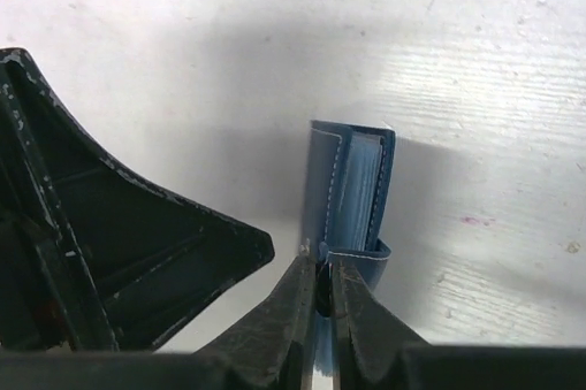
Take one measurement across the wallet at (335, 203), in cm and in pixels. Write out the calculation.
Real size ≈ 2.4 cm
Opposite edges: (305, 202), (385, 206)
Size in the image = √((385 − 305)² + (206 − 202)²) = 80 px
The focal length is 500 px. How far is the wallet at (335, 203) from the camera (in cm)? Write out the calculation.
Distance from the camera = focal length × real size / size in the image = 500 × 2.4 / 80 = 15.0 cm
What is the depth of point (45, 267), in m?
0.14
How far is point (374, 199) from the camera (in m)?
0.15
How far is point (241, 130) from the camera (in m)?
0.28
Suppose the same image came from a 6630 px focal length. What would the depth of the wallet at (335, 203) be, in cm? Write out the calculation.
Distance from the camera = focal length × real size / size in the image = 6630 × 2.4 / 80 = 198.9 cm
